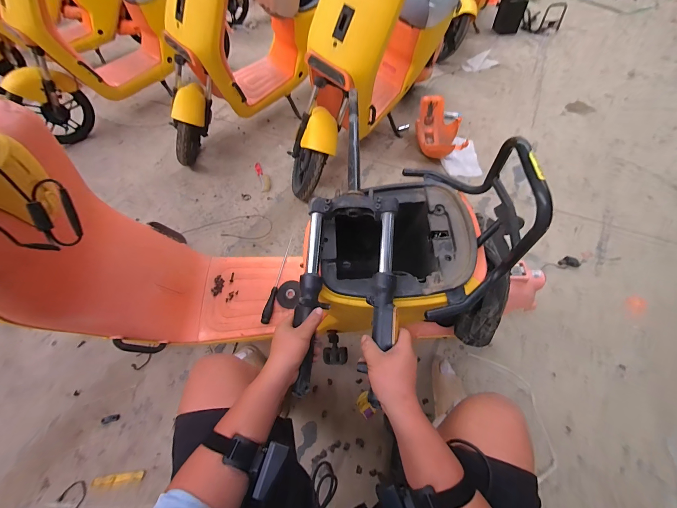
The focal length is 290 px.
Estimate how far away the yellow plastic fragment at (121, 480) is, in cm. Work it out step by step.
Endpoints: (90, 483), (145, 474)
Actual size ≈ 15.4 cm
Size in pixels = √((145 - 90)² + (483 - 474)²) = 56 px
Depth = focal length · actual size / size in pixels = 290 · 15.4 / 56 = 79.8 cm
